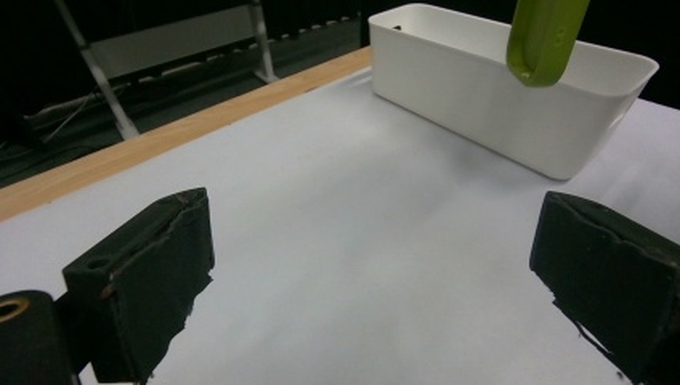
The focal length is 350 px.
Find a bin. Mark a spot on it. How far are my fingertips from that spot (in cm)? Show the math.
Where the fingertips would meet: at (369, 215), depth ≈ 11.4 cm
Bin: at (499, 104), depth ≈ 32.9 cm
Forward = object depth - fingertip depth = 32.9 - 11.4 = 21.5 cm
Right of the fingertips ≈ 14.2 cm
Down from the fingertips ≈ -9.1 cm
Total distance = √(forward² + right² + down²) = √(21.5² + 14.2² + (-9.1)²) = 27.3 cm
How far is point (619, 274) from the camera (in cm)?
6.8
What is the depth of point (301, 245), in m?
0.288
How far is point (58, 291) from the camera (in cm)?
26.5
